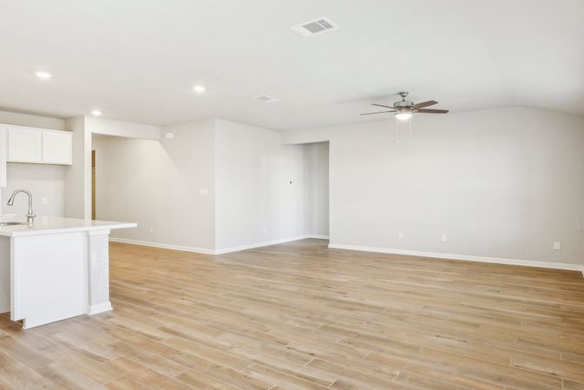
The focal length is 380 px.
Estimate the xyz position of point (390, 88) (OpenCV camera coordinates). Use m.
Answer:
(1.36, -1.46, 5.12)

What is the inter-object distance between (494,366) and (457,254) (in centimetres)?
439

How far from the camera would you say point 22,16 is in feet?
10.3

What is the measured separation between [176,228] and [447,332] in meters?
6.17

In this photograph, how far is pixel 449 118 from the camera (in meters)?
6.80

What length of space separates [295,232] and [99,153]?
5.29 meters

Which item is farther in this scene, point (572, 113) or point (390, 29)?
point (572, 113)

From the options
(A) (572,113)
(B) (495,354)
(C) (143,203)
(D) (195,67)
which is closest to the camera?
(B) (495,354)

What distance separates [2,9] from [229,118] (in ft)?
15.1

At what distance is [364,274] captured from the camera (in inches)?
225

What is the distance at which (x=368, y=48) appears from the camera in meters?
3.68

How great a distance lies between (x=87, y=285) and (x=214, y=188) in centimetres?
364

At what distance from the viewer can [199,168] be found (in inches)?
305

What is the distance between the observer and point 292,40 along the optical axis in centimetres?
354

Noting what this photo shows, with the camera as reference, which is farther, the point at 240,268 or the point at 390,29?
the point at 240,268

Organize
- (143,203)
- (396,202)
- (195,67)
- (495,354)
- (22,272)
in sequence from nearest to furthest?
(495,354) < (22,272) < (195,67) < (396,202) < (143,203)

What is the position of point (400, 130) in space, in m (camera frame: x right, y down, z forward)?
(2.14, -1.26, 7.33)

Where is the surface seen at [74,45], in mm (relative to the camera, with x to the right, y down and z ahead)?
(-2108, -1451, 3747)

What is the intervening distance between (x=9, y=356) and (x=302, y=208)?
291 inches

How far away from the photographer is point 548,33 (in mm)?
3021

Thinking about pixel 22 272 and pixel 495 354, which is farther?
pixel 22 272

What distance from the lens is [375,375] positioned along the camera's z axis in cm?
259

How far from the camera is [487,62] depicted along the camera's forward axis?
13.2 ft
